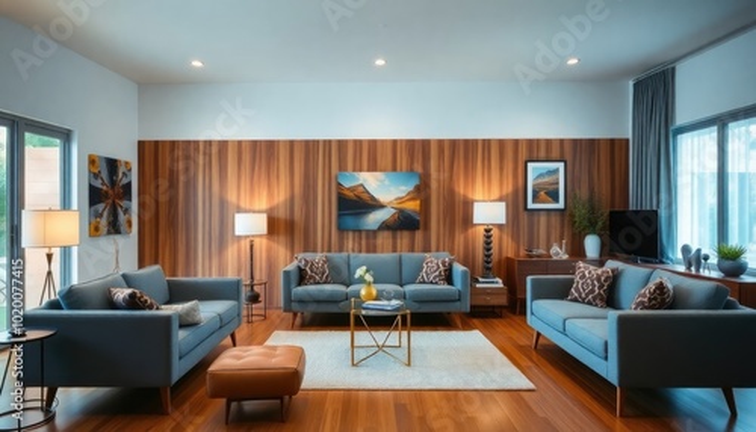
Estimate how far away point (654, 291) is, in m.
3.12
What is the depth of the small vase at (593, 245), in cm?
571.5
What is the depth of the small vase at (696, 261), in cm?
431.2
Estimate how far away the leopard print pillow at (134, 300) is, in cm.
310.2
